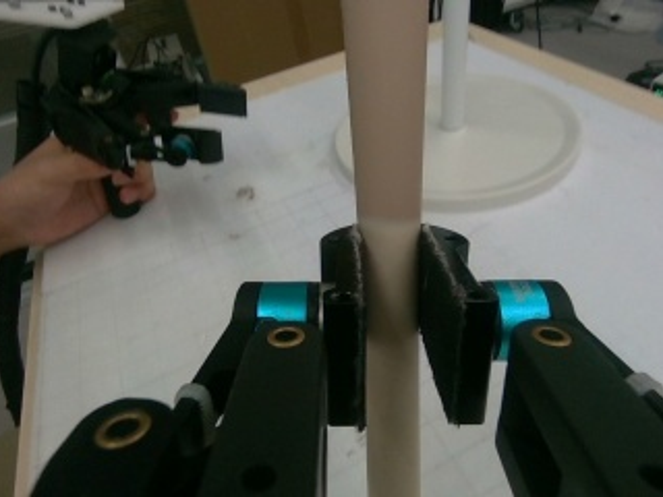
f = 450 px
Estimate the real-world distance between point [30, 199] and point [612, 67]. About 218.3cm, straight-line.
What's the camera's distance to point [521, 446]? The camera is 6.9cm from point [521, 446].
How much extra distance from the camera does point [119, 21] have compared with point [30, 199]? That's about 173.2cm.
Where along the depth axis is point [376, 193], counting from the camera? Somewhere near 9.3cm.
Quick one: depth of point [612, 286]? About 26.0cm.
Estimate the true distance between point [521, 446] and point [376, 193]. ~5.3cm
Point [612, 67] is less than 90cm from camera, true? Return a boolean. False
